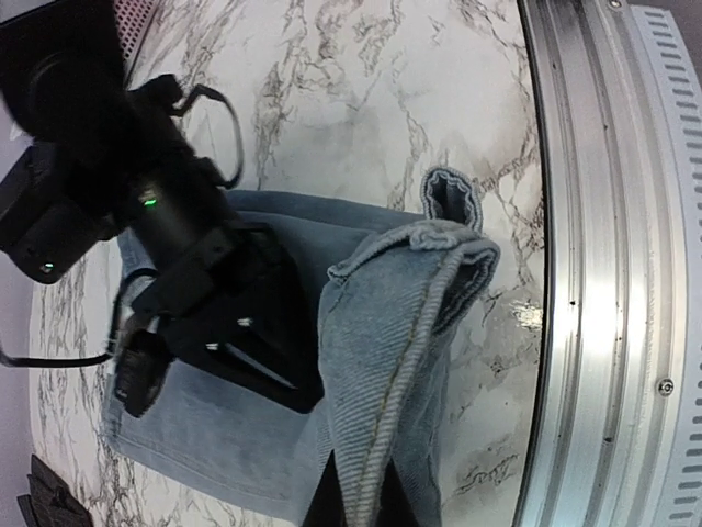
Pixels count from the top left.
Operator: What's the depth to the point at (570, 147)?
A: 38.0 cm
B: 19.4 cm
Robot: B
Operator: Of the point at (490, 233) and the point at (398, 103), which has the smaller depth?
A: the point at (490, 233)
B: the point at (398, 103)
Robot: A
Operator: I need the actual distance from the point at (570, 147) to the point at (398, 103), not the on-screen one.
A: 17.4 cm
B: 12.1 cm
Robot: B
Operator: Give an estimate of the distance between the point at (138, 232) and the point at (637, 481).
A: 31.4 cm
B: 44.5 cm
C: 22.2 cm
Robot: A
Operator: Could you estimate how far the point at (138, 232) is from the camera?
A: 16.9 cm
B: 23.8 cm
C: 8.5 cm
D: 12.0 cm
Robot: A
Operator: Find the distance between the point at (633, 505) and the camera.
A: 4.0 cm
B: 28.2 cm
C: 14.7 cm
D: 7.7 cm
Robot: C
Operator: Find the distance between the point at (637, 481) and the camera.
A: 7.0 cm
B: 3.3 cm
C: 15.0 cm
Robot: C
